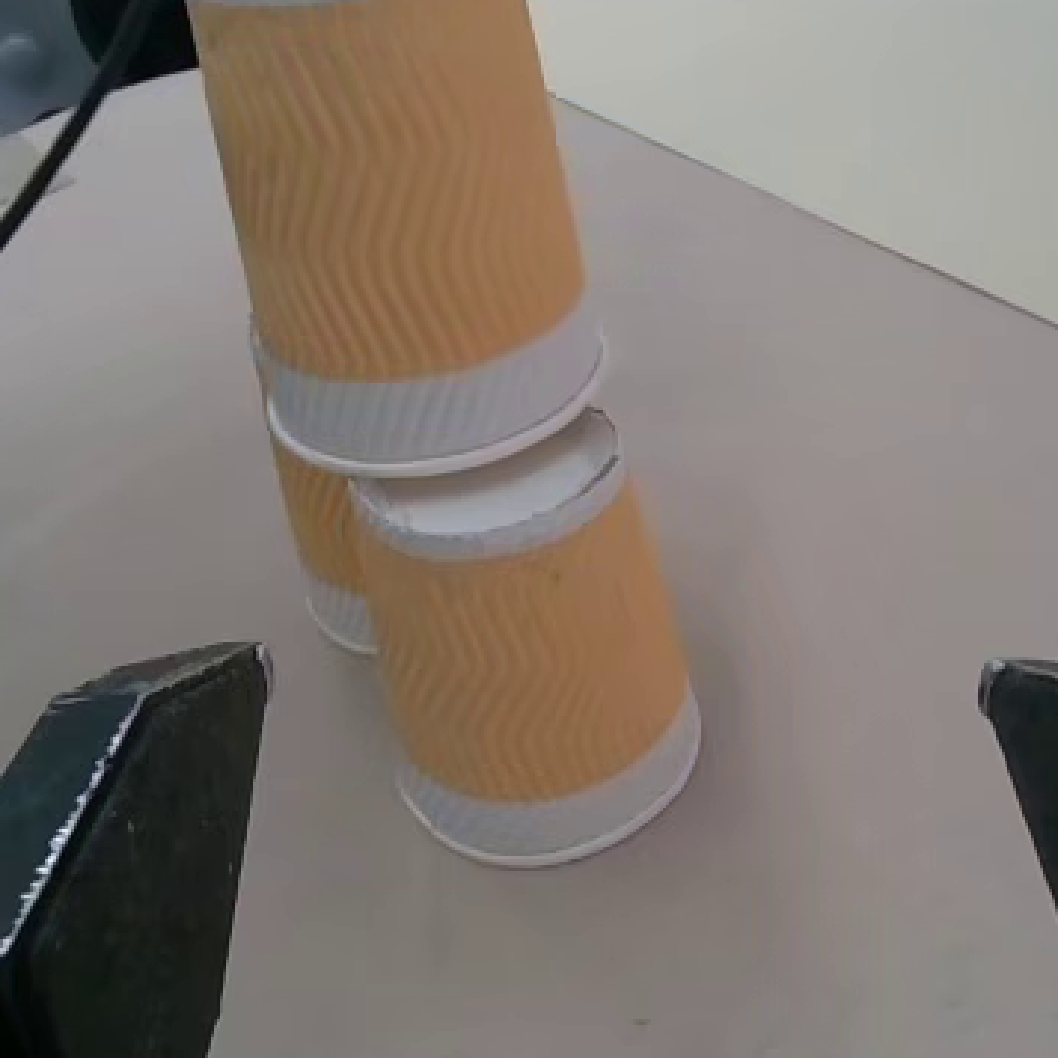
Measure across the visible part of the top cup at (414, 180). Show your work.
True size ≈ 5.5 cm
Opposite edges: (233, 219), (556, 150)
Size in the image = √((556 − 233)² + (219 − 150)²) = 330 px
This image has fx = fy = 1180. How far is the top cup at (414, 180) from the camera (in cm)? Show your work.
Depth = focal length × true size / size in the image = 1180 × 5.5 / 330 = 19.7 cm
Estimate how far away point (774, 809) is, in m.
0.252
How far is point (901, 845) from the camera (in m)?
0.241
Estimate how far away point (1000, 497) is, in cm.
31.6
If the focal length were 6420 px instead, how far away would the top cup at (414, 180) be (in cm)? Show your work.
Depth = focal length × true size / size in the image = 6420 × 5.5 / 330 = 107.0 cm
